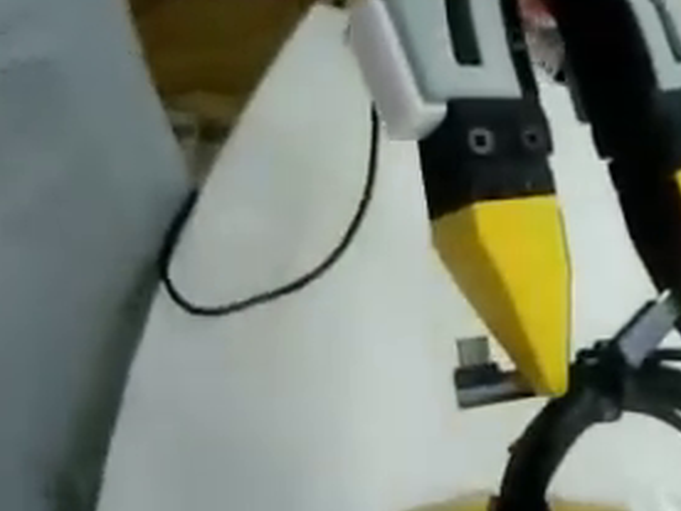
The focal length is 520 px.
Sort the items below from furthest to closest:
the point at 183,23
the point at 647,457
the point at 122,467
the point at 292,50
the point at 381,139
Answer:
the point at 183,23 → the point at 292,50 → the point at 381,139 → the point at 647,457 → the point at 122,467

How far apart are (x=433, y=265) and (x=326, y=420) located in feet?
0.418

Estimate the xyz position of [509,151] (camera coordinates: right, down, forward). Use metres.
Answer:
(0.034, -0.022, 0.102)

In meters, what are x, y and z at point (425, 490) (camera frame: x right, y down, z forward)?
(0.038, 0.120, 0.249)

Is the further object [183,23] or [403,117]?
[183,23]

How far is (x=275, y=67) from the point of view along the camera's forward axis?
16.76 inches

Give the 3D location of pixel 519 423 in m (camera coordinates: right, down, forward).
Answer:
(0.100, 0.098, 0.280)

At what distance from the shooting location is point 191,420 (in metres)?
0.252

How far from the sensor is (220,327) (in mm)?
285

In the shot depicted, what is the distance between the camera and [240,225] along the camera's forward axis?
1.073ft

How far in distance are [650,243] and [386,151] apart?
0.921ft

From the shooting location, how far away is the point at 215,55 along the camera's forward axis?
771 millimetres

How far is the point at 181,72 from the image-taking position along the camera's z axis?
77.6 cm

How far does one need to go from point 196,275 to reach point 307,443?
11.4cm

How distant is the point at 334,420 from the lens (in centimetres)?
26.6

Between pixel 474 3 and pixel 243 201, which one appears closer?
pixel 474 3

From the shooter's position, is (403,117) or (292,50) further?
(292,50)

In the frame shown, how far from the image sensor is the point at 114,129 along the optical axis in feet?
0.828

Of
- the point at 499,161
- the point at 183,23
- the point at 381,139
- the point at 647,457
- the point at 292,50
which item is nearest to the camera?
the point at 499,161

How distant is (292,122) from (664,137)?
1.020ft

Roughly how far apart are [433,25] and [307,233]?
0.781ft

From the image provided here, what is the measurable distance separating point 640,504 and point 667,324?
20.9 cm

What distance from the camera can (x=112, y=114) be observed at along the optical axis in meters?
0.247
